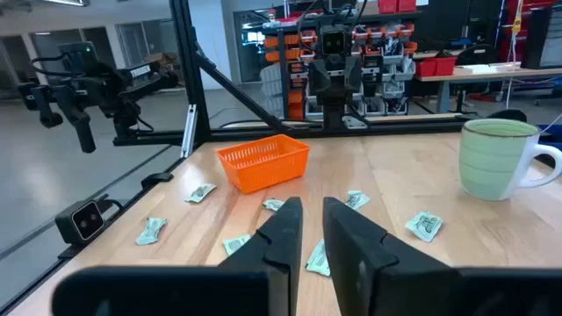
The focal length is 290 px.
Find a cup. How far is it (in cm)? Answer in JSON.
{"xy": [500, 147], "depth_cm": 36.8}
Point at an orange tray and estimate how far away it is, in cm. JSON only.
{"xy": [262, 162], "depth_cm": 48.0}
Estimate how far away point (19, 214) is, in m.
2.115
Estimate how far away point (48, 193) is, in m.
2.410
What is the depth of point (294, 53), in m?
2.462
